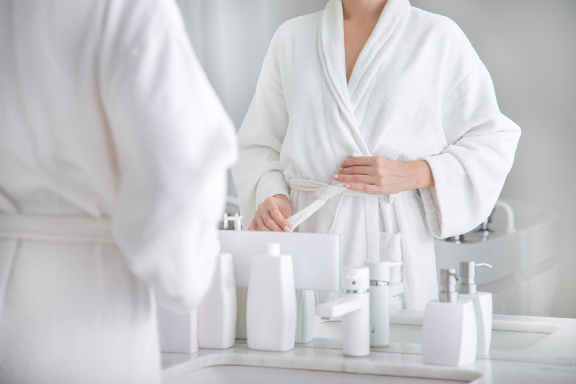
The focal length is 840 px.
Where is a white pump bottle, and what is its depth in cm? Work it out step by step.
Position in the image: (448, 326)
Edges: (448, 270), (451, 365)
Apparent size = √((451 - 448)² + (365 - 270)²) = 95 px
True size ≈ 15.3 cm
Depth = focal length × true size / apparent size = 840 × 15.3 / 95 = 135.3 cm
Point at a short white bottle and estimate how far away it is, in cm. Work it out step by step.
Position in the image: (271, 301)
Edges: (270, 350), (272, 243)
Apparent size = √((272 - 270)² + (350 - 243)²) = 107 px
True size ≈ 18.2 cm
Depth = focal length × true size / apparent size = 840 × 18.2 / 107 = 142.9 cm
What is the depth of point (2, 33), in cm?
109.9
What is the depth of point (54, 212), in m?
1.100
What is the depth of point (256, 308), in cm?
144.0
